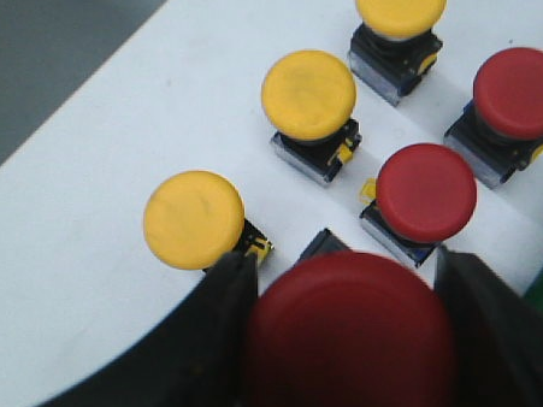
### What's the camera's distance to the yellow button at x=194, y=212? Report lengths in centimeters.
22.3 centimeters

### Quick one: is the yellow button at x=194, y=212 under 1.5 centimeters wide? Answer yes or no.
no

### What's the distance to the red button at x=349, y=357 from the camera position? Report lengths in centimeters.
9.9 centimeters

